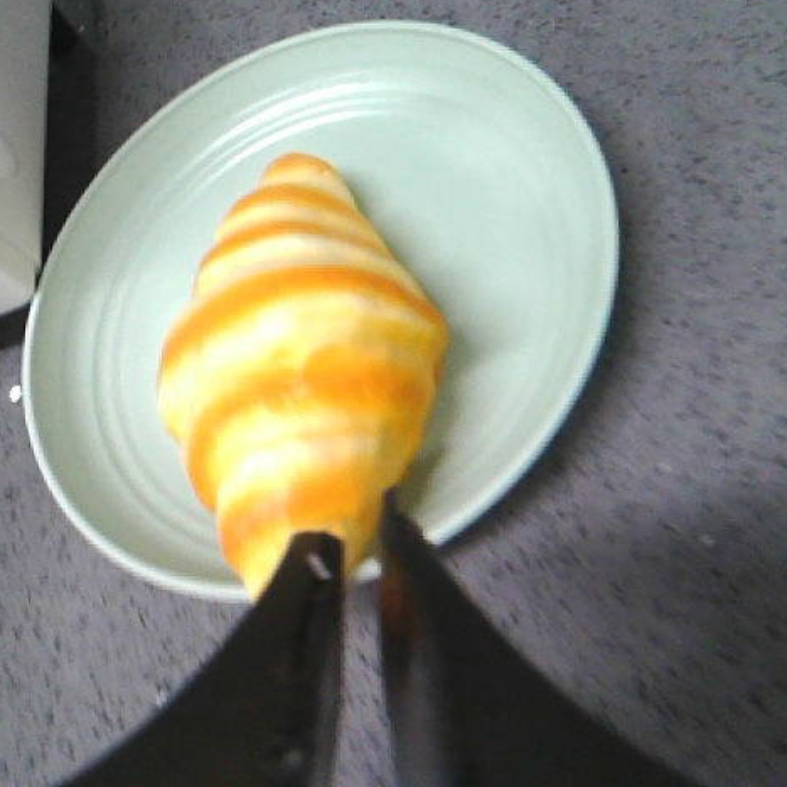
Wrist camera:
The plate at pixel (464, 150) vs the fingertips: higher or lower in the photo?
Higher.

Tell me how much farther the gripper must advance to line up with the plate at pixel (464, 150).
184 mm.

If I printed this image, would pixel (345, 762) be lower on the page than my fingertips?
Yes.

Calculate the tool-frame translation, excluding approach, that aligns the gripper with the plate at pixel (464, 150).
Right: 37 mm / up: 40 mm.

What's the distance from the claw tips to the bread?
88 mm.

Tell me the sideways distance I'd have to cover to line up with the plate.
Right: 37 mm.

